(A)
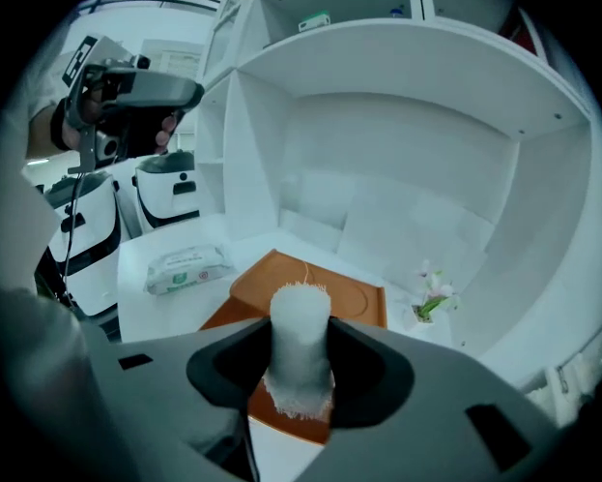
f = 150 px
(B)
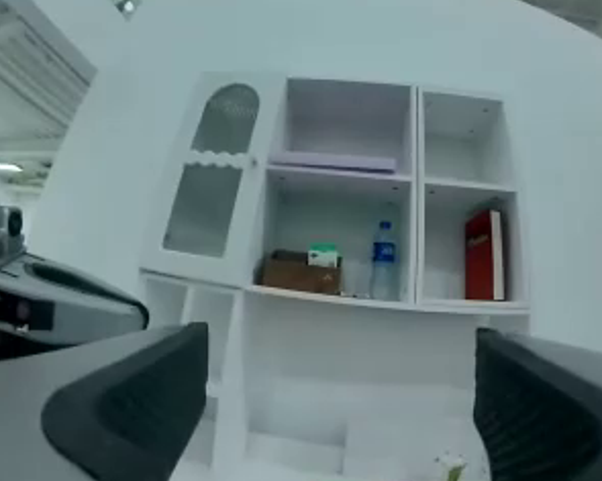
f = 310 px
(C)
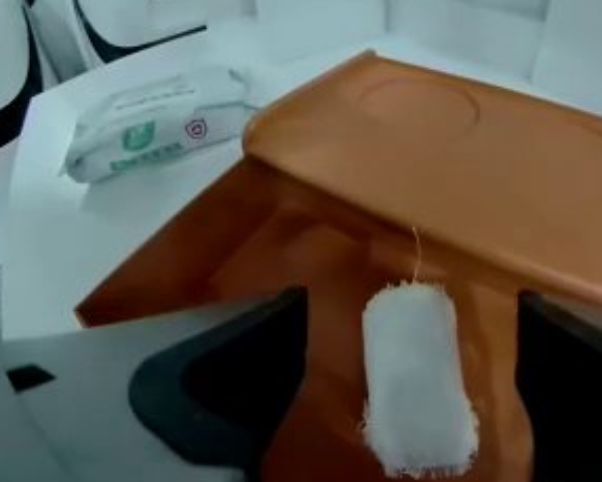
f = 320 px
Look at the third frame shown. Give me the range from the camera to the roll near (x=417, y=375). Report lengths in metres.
about 0.123 m
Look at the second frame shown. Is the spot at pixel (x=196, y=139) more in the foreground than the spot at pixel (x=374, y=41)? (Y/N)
Y
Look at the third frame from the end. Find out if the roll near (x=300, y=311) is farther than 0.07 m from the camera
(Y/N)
Y
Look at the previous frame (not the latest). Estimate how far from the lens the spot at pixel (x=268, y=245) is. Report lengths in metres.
about 0.923 m
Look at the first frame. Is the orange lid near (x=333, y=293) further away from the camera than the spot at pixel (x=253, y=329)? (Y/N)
Y
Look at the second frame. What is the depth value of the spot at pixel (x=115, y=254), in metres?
about 1.195 m
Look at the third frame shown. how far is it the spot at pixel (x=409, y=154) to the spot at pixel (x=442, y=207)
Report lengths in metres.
about 0.040 m
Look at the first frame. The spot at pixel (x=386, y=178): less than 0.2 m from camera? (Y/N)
N
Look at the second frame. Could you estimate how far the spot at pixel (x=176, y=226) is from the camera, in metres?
about 0.806 m
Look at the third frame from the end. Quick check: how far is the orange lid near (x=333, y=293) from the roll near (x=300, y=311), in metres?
about 0.164 m
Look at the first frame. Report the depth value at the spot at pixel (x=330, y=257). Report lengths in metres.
about 0.486 m
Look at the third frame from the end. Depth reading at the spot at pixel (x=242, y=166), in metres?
about 0.383 m
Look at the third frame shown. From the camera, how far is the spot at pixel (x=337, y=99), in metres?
about 0.198 m
